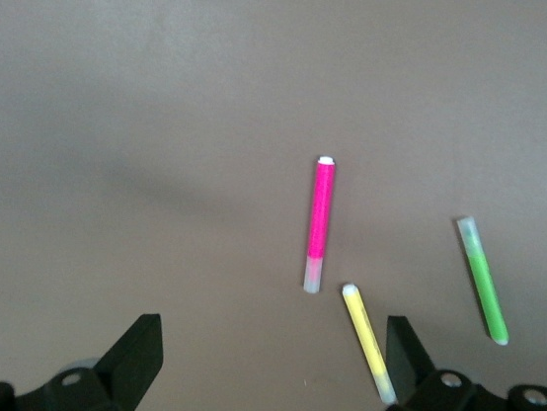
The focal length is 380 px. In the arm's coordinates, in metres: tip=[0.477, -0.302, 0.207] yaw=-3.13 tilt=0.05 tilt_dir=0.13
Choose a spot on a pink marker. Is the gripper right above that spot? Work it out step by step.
Pink marker: pixel (320, 220)
Spot straight below the gripper: (300, 236)
Error right in the image ≈ 0.019 m
Error up in the image ≈ 0.018 m
Image right, in the arm's axes = (cos(yaw), sin(yaw)) = (cos(-3.13), sin(-3.13)) = (-1.000, -0.012)
Image up, in the arm's axes = (-sin(yaw), cos(yaw)) = (0.012, -1.000)
Move = error right × image right + error up × image up = 0.019 × (-1.000, -0.012) + 0.018 × (0.012, -1.000) = (-0.019, -0.018) m
New position = tip + move = (0.477, -0.302) + (-0.019, -0.018) = (0.458, -0.320) m
Length of the move = √((-0.019)² + (-0.018)²) = 0.026 m
Lined up (within 0.02 m)? 0.026 ≥ 0.02, so no
